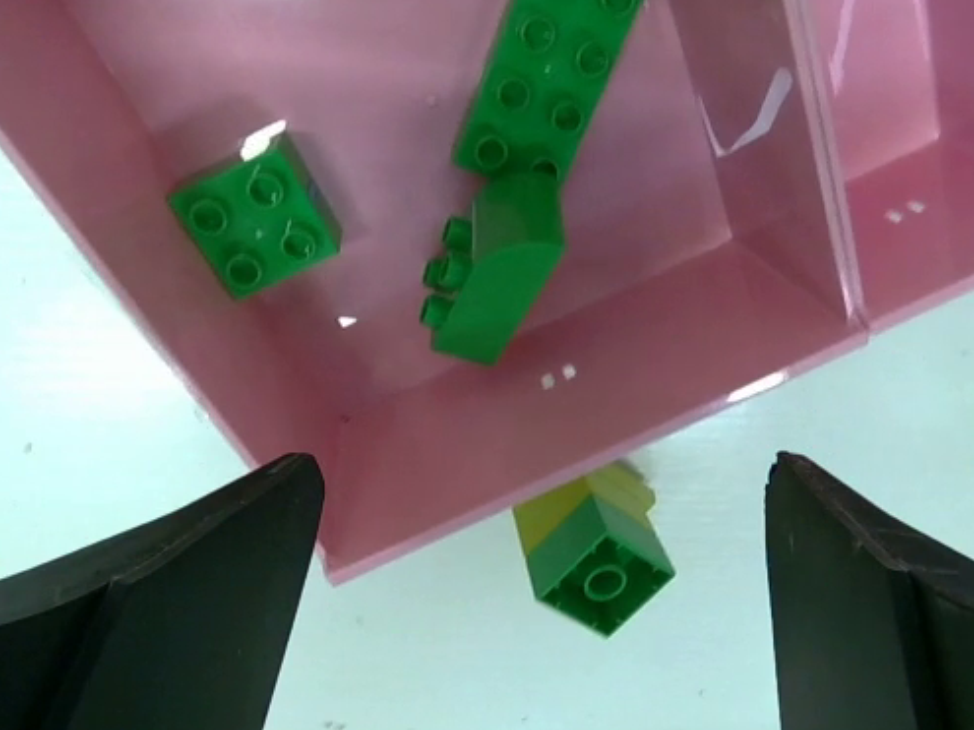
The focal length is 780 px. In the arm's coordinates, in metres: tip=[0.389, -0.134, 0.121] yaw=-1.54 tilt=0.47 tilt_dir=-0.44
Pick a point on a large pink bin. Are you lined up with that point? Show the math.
Large pink bin: at (93, 87)
Going straight down, the gripper lands at: (465, 335)
Error right in the image: about -0.085 m
Error up in the image: about 0.064 m
Image right, in the arm's axes = (cos(yaw), sin(yaw)) = (cos(-1.54), sin(-1.54)) = (0.031, -1.000)
Image up, in the arm's axes = (-sin(yaw), cos(yaw)) = (1.000, 0.031)
Move = error right * image right + error up * image up = -0.085 * (0.031, -1.000) + 0.064 * (1.000, 0.031) = (0.061, 0.087) m
New position = tip + move = (0.389, -0.134) + (0.061, 0.087) = (0.450, -0.047) m
Length of the move = sqrt(0.061^2 + 0.087^2) = 0.106 m
Lined up (within 0.02 m)? 0.106 >= 0.02, so no
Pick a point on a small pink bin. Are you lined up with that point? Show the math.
Small pink bin: at (959, 87)
Going straight down, the gripper lands at: (465, 335)
Error right in the image: about 0.150 m
Error up in the image: about 0.060 m
Image right, in the arm's axes = (cos(yaw), sin(yaw)) = (cos(-1.54), sin(-1.54)) = (0.031, -1.000)
Image up, in the arm's axes = (-sin(yaw), cos(yaw)) = (1.000, 0.031)
Move = error right * image right + error up * image up = 0.150 * (0.031, -1.000) + 0.060 * (1.000, 0.031) = (0.065, -0.148) m
New position = tip + move = (0.389, -0.134) + (0.065, -0.148) = (0.454, -0.282) m
Length of the move = sqrt(0.065^2 + (-0.148)^2) = 0.162 m
Lined up (within 0.02 m)? 0.162 >= 0.02, so no
